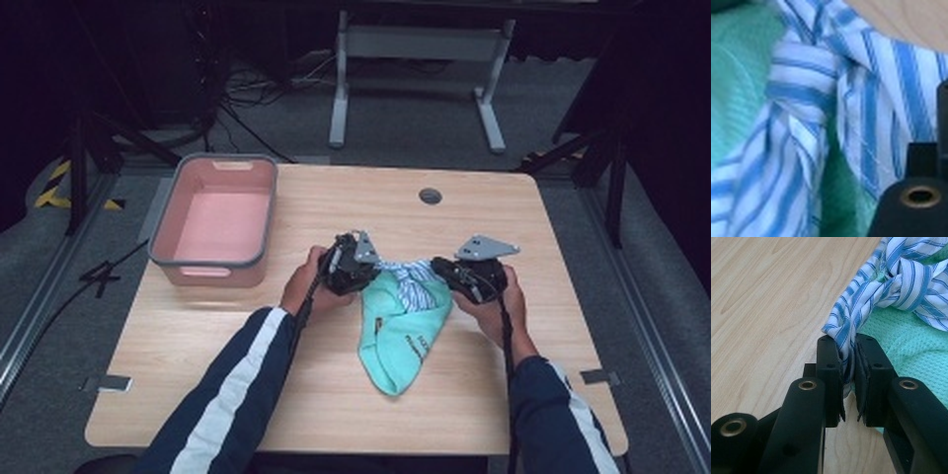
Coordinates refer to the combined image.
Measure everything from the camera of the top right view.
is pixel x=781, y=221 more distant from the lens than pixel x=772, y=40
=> no
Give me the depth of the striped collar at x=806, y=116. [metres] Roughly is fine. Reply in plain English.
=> Looks like 0.13 meters.
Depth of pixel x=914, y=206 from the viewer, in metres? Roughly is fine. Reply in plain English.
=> 0.07 meters.
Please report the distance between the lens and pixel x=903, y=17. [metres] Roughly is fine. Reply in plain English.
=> Depth: 0.21 meters.
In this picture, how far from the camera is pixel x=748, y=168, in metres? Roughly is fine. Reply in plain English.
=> It's 0.14 meters away.
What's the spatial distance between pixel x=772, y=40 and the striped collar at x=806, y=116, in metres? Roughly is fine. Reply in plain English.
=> The distance is about 0.06 meters.
